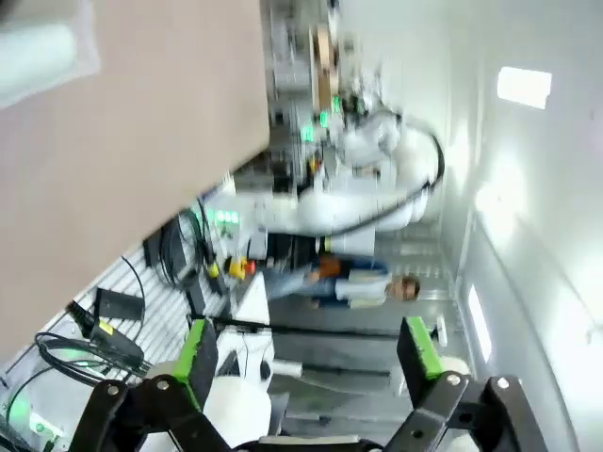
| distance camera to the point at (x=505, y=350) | 2.58m |
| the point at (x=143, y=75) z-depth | 0.49m |
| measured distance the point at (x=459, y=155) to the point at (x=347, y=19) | 2.50m |
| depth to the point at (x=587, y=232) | 1.65m |
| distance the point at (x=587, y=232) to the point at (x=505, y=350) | 1.43m |
